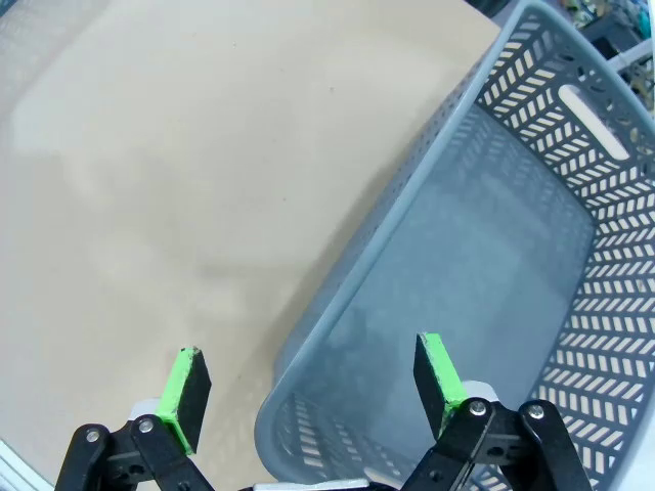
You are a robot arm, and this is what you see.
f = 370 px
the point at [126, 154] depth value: 24 centimeters
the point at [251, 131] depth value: 26 centimeters
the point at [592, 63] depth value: 19 centimeters
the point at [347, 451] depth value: 18 centimeters
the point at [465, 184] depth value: 28 centimeters
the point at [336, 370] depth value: 24 centimeters
